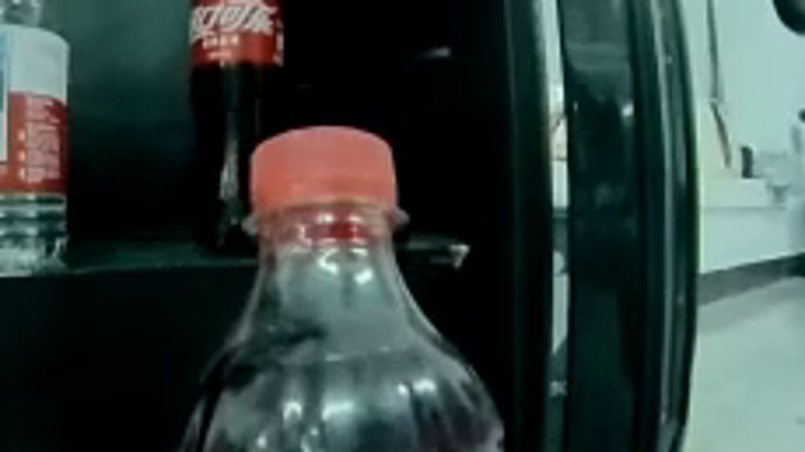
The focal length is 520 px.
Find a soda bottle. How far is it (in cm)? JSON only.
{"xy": [236, 1], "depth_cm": 30.7}
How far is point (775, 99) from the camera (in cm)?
171.7
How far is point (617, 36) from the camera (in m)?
0.239
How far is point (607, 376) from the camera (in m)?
0.247
